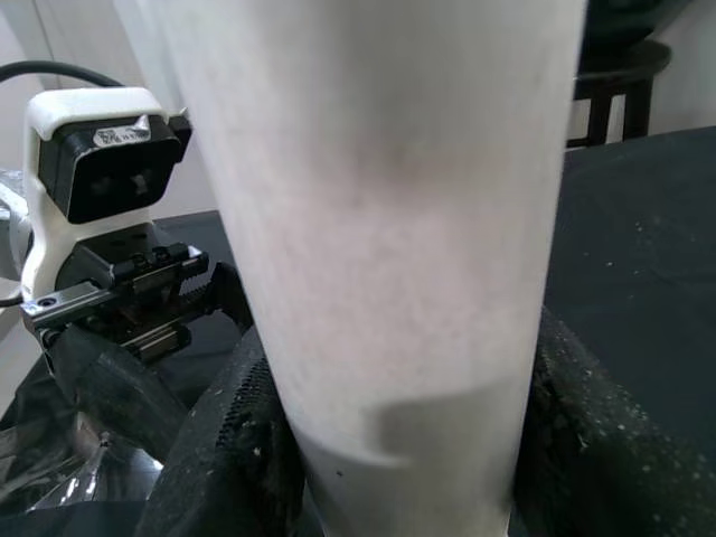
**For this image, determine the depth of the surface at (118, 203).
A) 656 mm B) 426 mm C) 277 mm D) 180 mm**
D

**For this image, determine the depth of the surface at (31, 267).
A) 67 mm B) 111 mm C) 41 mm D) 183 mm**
D

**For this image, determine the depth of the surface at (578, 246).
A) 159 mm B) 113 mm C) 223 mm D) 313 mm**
D

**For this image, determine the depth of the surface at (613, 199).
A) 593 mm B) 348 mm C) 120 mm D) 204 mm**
B

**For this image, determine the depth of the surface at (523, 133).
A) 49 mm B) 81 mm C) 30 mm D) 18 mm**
A

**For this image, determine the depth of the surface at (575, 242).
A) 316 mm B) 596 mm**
A

